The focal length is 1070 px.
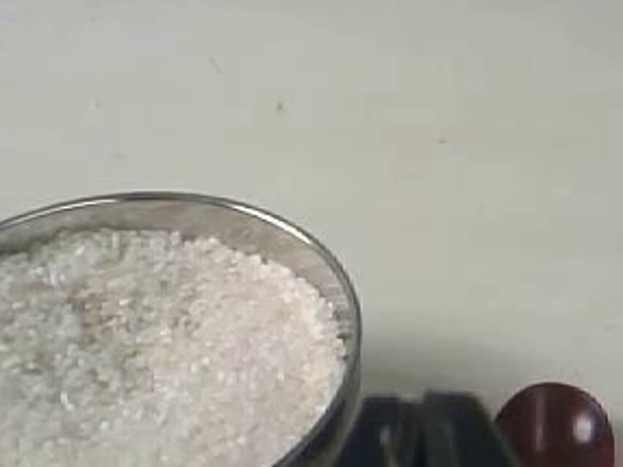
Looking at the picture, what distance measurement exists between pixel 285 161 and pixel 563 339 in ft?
0.540

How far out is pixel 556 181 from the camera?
0.472 m

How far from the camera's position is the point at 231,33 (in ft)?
1.975

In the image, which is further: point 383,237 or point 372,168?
point 372,168

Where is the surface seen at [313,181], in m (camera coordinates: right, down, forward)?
(0.001, -0.023, 0.480)

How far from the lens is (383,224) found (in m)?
0.452

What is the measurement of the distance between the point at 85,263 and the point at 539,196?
8.11 inches

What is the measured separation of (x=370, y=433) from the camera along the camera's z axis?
10.5 centimetres

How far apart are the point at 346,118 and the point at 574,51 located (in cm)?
14.3

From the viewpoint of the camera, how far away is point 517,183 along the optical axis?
471 mm

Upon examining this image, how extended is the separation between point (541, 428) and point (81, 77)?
33.6 centimetres

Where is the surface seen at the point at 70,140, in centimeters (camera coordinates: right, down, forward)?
(-11.2, -4.4, 51.7)

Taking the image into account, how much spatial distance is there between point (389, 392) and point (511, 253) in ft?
0.303

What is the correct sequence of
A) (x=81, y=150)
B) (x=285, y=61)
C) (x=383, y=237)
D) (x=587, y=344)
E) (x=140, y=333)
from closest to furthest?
(x=140, y=333) < (x=587, y=344) < (x=383, y=237) < (x=81, y=150) < (x=285, y=61)

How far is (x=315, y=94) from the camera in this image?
21.45 inches

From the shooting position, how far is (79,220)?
0.359 meters

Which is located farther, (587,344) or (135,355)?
(587,344)

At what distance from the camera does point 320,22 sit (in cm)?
61.2

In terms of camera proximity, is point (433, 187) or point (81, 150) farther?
point (81, 150)

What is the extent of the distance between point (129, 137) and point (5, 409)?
0.238 m

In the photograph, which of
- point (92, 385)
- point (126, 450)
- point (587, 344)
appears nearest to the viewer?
point (126, 450)

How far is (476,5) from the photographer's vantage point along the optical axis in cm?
62.5

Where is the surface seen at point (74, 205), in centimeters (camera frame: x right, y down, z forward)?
(-7.6, -0.9, 35.9)
